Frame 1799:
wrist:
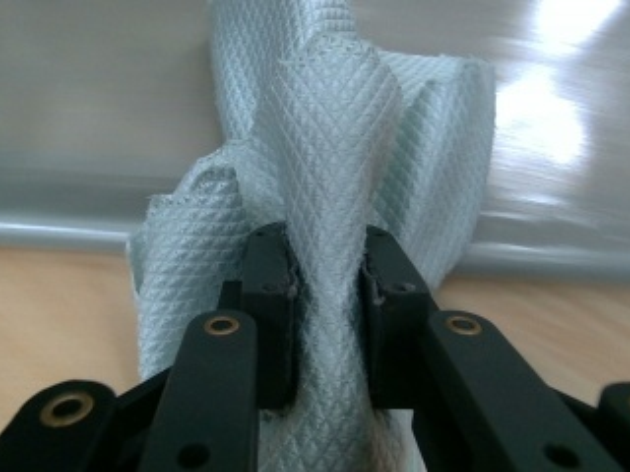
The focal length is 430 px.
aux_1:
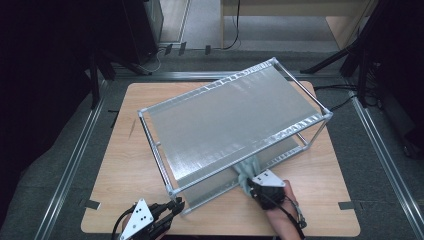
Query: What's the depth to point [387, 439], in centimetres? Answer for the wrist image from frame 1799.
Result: 8.0 centimeters
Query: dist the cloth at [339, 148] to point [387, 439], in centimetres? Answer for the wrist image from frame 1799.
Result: 5.7 centimeters
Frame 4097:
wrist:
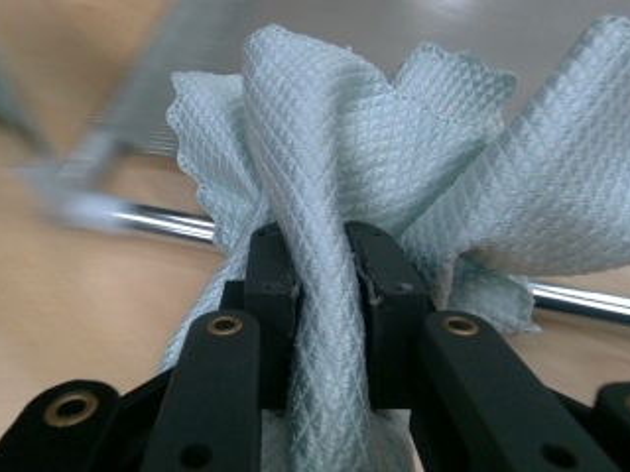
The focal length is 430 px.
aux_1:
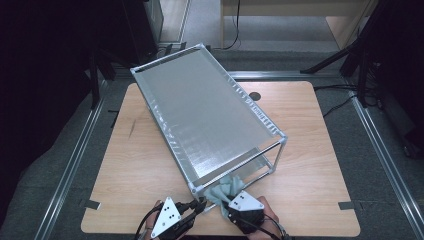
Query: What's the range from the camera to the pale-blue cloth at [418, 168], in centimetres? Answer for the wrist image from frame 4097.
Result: 10.0 centimeters
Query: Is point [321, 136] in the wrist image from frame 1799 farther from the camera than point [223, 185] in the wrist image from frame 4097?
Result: No
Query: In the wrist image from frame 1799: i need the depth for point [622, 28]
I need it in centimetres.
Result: 21.8 centimeters
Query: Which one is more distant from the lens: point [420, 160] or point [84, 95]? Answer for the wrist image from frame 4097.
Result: Point [84, 95]
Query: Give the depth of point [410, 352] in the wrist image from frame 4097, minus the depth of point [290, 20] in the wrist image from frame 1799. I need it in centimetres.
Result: -4.8 centimeters
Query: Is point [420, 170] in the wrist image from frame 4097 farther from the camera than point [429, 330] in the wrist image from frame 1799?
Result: Yes
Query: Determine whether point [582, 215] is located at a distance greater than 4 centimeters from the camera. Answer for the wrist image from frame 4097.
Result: Yes
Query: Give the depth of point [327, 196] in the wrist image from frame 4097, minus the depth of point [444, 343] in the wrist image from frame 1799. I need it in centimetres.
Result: 2.0 centimeters
